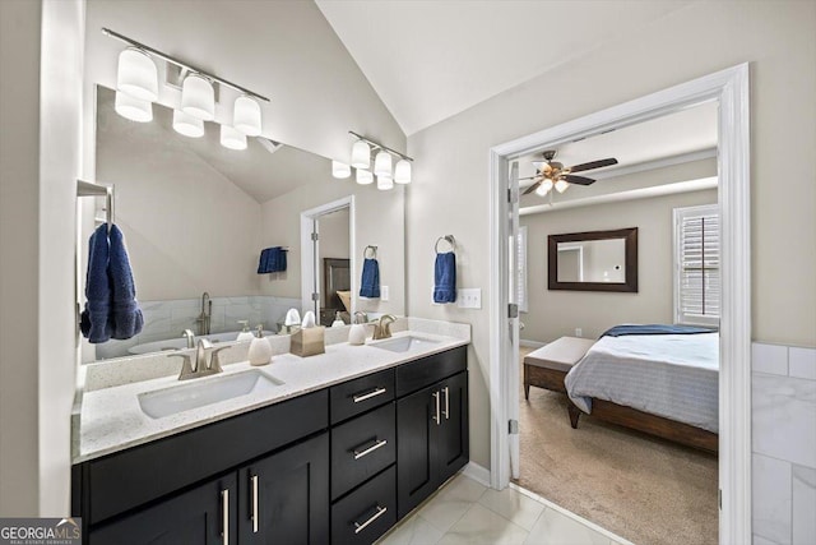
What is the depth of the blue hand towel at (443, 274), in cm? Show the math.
Endpoints: (444, 251), (444, 304)
Actual size ~ 33.6 cm
Apparent size = 304 - 251 = 53 px
Focal length ~ 320 px
Depth = focal length * actual size / apparent size = 320 * 33.6 / 53 = 202.9 cm
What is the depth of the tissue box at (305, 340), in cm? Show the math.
Endpoints: (290, 341), (324, 341)
Actual size ~ 18.5 cm
Apparent size = 324 - 290 = 34 px
Depth = focal length * actual size / apparent size = 320 * 18.5 / 34 = 174.1 cm
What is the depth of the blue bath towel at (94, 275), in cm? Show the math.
Endpoints: (98, 226), (98, 343)
Actual size ~ 34.2 cm
Apparent size = 343 - 226 = 117 px
Depth = focal length * actual size / apparent size = 320 * 34.2 / 117 = 93.5 cm
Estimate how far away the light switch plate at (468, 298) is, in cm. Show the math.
Endpoints: (456, 298), (481, 298)
Actual size ~ 16.2 cm
Apparent size = 481 - 456 = 25 px
Depth = focal length * actual size / apparent size = 320 * 16.2 / 25 = 207.4 cm
